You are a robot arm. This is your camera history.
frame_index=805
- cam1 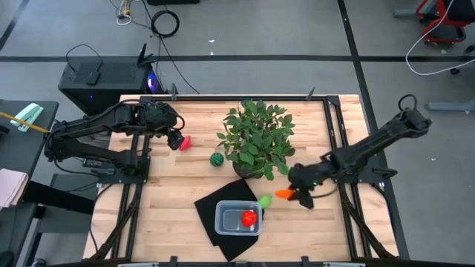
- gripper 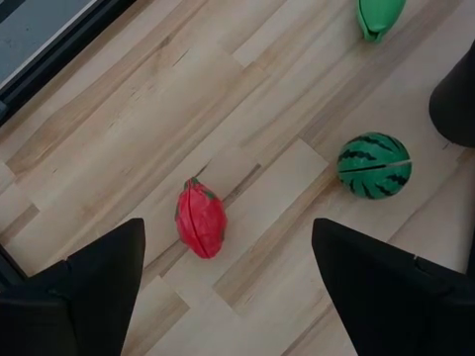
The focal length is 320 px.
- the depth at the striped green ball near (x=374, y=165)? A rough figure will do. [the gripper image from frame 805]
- 28cm
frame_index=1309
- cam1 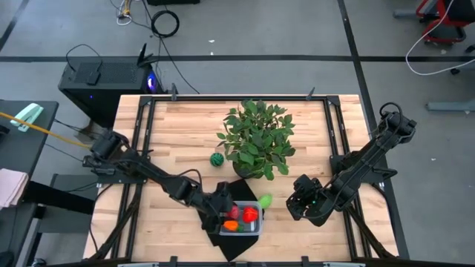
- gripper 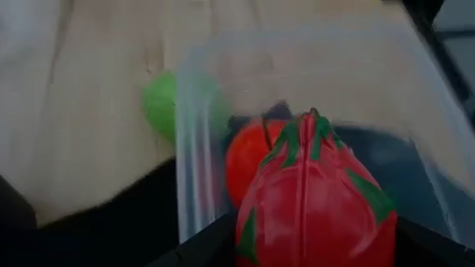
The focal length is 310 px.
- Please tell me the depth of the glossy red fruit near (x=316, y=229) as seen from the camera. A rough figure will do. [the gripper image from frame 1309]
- 7cm
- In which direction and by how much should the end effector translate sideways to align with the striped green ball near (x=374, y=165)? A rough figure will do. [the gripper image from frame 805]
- 14cm right
